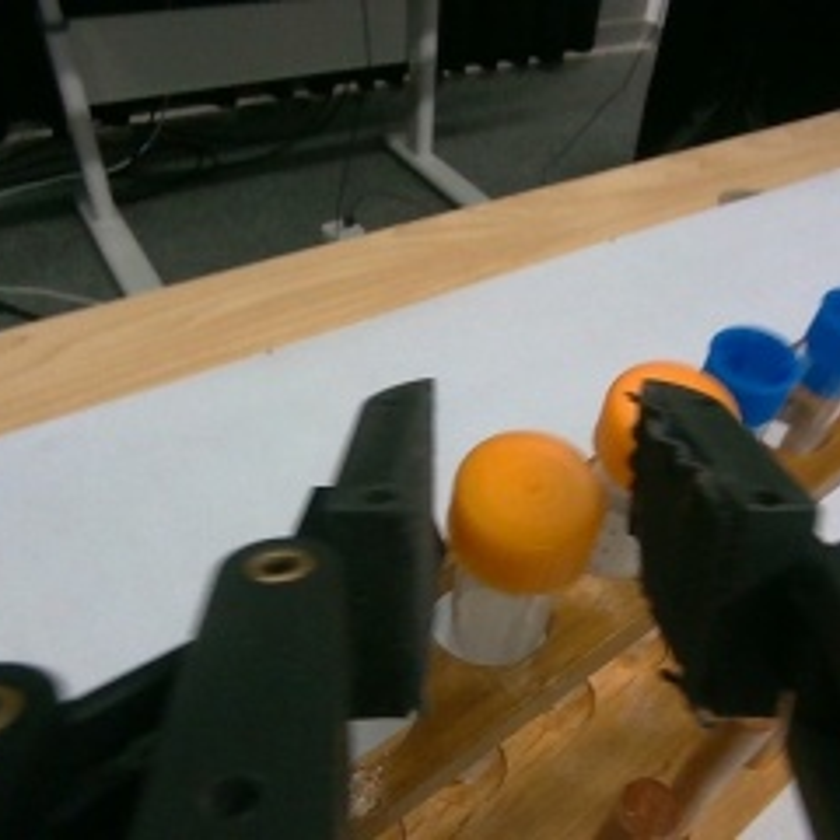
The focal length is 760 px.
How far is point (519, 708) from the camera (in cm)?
11.1
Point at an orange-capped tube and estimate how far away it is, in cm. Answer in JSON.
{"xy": [621, 407], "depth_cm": 10.4}
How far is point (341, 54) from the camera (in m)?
1.613
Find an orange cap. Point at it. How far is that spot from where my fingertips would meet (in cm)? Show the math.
Where the fingertips would meet: at (535, 465), depth ≈ 11.2 cm
Orange cap: at (530, 498), depth ≈ 9.1 cm
Ahead = object depth - fingertip depth = 9.1 - 11.2 = -2.1 cm
Right of the fingertips ≈ -0.3 cm
Down from the fingertips ≈ 0.3 cm
Straight-line distance = √(ahead² + right² + down²) = √((-2.1)² + (-0.3)² + 0.3²) = 2.1 cm
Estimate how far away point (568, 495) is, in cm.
9.2
